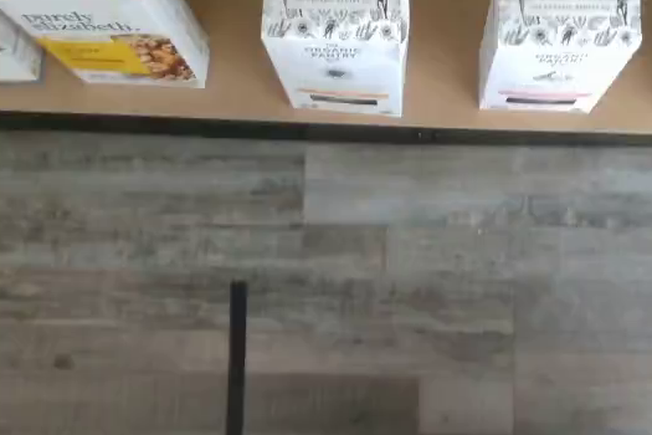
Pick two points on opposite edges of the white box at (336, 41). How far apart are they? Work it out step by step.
True size ≈ 12.2 cm
Opposite edges: (262, 36), (406, 46)
Size in the image = √((406 − 262)² + (46 − 36)²) = 144 px
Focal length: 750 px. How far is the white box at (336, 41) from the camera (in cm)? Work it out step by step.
Depth = focal length × true size / size in the image = 750 × 12.2 / 144 = 63.5 cm
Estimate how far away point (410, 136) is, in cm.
85.6
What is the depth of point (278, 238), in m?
0.872
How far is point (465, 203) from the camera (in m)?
0.875
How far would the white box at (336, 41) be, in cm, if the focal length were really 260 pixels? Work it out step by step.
Depth = focal length × true size / size in the image = 260 × 12.2 / 144 = 22.0 cm
